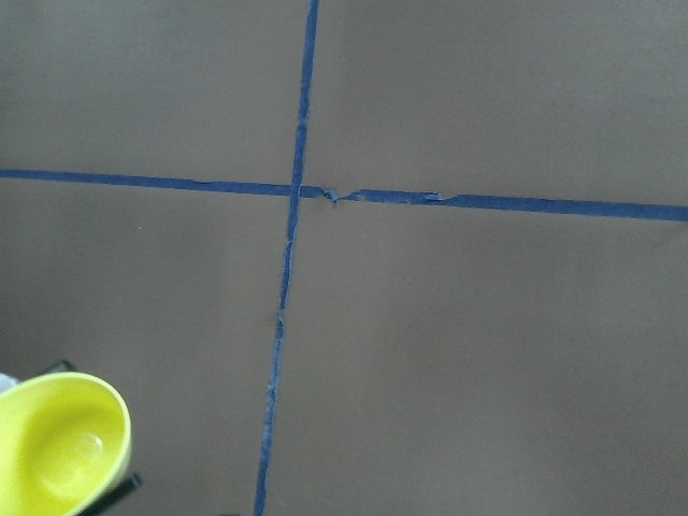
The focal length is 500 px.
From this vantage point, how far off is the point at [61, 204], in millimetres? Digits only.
528
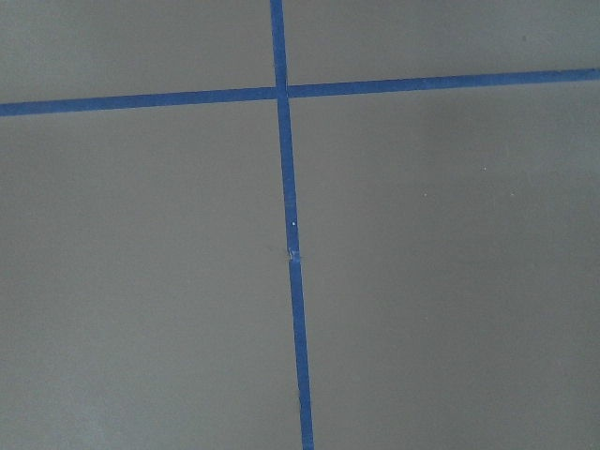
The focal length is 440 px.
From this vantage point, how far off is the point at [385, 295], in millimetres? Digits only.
355
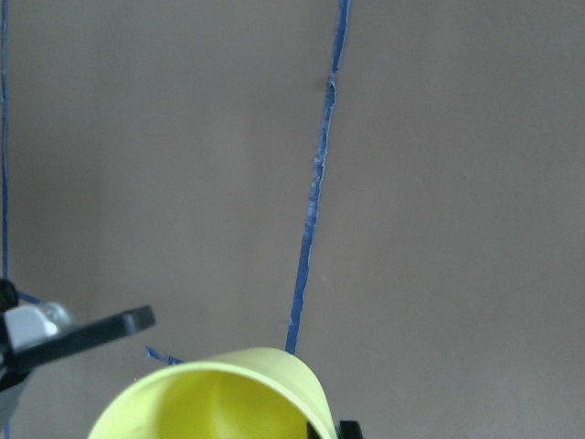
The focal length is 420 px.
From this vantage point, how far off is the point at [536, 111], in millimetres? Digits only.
271
